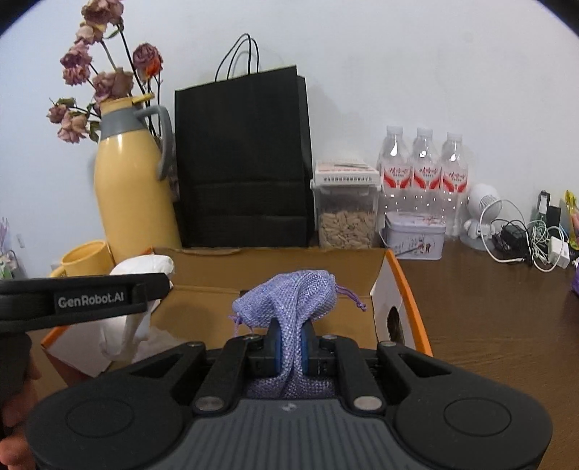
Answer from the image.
How far does point [289, 418] lie from the point of view of this shot in cm? Digits only.
5.1
distance from camera to point [166, 145] in cm? Digits only.
35.8
Where along the depth axis is point [460, 242], counting from the camera in cm? Digits only.
48.6
Are the camera and point [419, 291] separated by more than 70 cm? Write 1 for yes and 0 for no.
0
